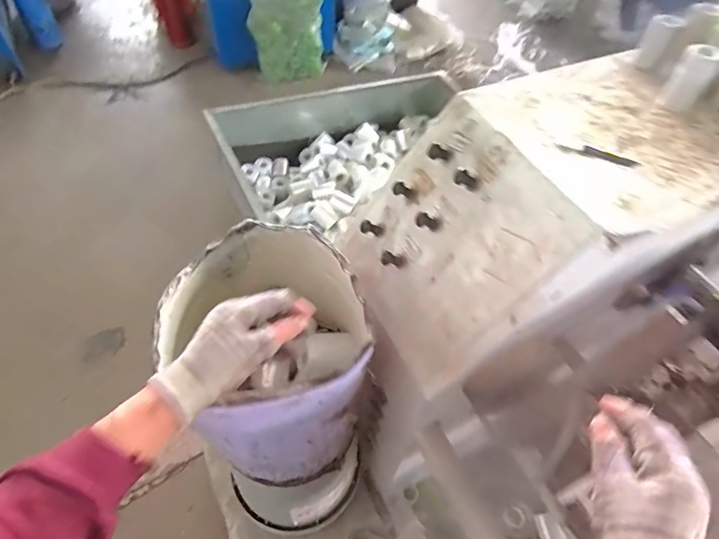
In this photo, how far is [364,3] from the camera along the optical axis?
7.776 ft

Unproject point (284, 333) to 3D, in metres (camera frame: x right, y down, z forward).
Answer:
(-0.070, 0.060, 0.426)

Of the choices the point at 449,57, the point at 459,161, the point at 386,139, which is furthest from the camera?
the point at 449,57

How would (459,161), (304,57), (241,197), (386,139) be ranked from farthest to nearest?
(304,57), (386,139), (241,197), (459,161)

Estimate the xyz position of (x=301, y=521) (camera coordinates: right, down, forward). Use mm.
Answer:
(-124, 538, 975)

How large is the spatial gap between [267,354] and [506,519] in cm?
111.1

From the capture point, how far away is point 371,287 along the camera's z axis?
0.715 m

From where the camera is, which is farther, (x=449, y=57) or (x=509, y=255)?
(x=449, y=57)

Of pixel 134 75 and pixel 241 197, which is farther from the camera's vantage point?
pixel 134 75

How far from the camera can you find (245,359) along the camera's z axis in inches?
15.44

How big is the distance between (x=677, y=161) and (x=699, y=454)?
4.013ft

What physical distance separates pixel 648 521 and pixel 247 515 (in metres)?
0.961

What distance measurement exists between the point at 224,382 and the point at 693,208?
21.96 inches

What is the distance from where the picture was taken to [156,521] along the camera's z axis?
117.4cm

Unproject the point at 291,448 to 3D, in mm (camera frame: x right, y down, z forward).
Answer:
(-100, 262, 669)

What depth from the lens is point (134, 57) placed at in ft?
7.645

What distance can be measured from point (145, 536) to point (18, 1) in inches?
96.10

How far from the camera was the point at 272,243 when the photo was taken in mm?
739

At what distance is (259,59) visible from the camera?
7.504 ft

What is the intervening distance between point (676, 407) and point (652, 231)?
322 millimetres

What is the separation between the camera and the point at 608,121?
648 millimetres

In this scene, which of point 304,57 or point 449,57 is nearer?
point 304,57

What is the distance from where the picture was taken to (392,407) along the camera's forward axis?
802mm
